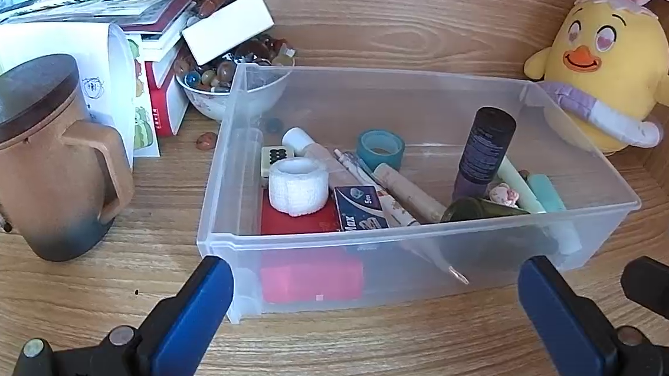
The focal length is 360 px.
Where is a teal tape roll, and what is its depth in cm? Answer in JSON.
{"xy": [377, 146], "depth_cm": 30.0}
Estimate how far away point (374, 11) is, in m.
0.35
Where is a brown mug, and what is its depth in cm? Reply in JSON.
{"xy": [76, 175], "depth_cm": 15.8}
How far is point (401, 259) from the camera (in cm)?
16.4
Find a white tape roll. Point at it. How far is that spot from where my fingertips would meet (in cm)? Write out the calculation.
Where the fingertips would meet: at (375, 253), depth ≈ 13.1 cm
White tape roll: at (299, 188), depth ≈ 21.1 cm
Ahead = object depth - fingertip depth = 21.1 - 13.1 = 8.0 cm
Right of the fingertips ≈ -4.5 cm
Down from the fingertips ≈ -1.7 cm
Total distance = √(ahead² + right² + down²) = √(8.0² + (-4.5)² + (-1.7)²) = 9.3 cm
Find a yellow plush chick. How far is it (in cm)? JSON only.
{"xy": [604, 69], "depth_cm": 29.7}
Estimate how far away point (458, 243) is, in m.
0.17
